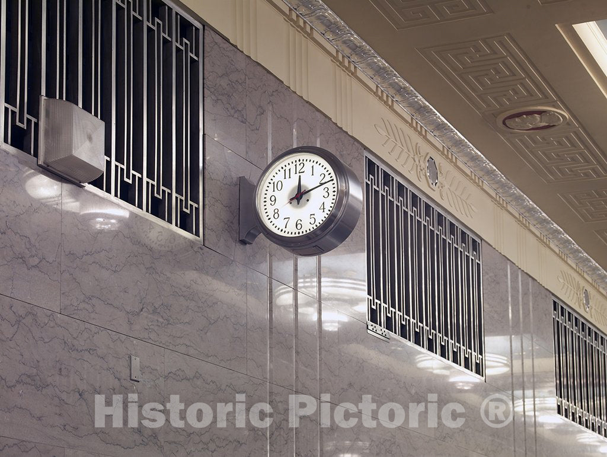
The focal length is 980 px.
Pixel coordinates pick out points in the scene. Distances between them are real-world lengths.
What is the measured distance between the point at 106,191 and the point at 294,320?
77.6 inches

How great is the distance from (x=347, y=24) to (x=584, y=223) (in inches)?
199

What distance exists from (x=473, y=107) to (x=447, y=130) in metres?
0.46

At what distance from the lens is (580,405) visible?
12.2 metres

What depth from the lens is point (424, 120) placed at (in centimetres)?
885

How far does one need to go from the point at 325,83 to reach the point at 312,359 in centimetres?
209

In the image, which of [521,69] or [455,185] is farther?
[455,185]

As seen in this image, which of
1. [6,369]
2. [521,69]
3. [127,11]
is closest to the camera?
[6,369]

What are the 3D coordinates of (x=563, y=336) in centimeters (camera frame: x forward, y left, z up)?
(1208, -319, -132)

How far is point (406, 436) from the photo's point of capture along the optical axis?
7836 millimetres

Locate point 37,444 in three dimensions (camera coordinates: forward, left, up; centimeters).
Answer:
(413, 111, -91)

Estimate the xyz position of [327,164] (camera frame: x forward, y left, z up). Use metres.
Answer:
(5.67, -0.14, 0.37)

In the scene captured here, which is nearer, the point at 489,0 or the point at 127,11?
the point at 127,11

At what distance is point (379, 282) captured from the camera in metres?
7.81

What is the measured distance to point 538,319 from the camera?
11.2 m

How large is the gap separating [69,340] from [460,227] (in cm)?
577

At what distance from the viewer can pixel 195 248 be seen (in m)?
5.50

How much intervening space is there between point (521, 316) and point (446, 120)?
2814 millimetres

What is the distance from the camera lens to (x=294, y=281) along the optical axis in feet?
21.5

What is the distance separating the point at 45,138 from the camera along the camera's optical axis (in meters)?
4.42

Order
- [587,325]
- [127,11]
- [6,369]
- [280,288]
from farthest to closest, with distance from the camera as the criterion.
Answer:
[587,325]
[280,288]
[127,11]
[6,369]

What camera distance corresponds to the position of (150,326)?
16.5 ft

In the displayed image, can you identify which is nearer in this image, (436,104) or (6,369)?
(6,369)
